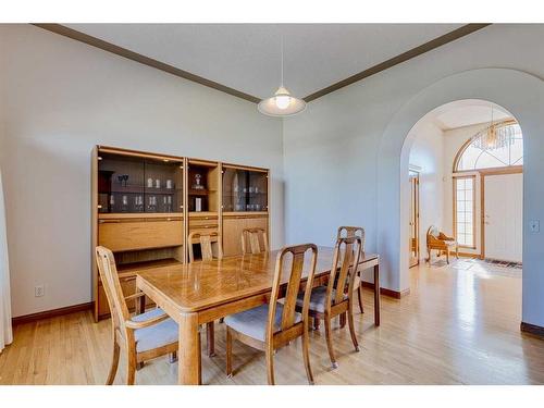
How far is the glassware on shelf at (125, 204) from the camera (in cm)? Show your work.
Endpoints: (125, 194), (124, 212)
Physical size ≈ 20.8 cm
Size in the image = √((125 - 124)² + (212 - 194)²) = 18 px
Focal length ≈ 260 px
Distance = focal length × physical size / size in the image = 260 × 20.8 / 18 = 300.4 cm
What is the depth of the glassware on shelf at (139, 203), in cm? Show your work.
Endpoints: (138, 194), (138, 212)
Physical size ≈ 22.1 cm
Size in the image = 212 - 194 = 18 px
Distance = focal length × physical size / size in the image = 260 × 22.1 / 18 = 319.2 cm
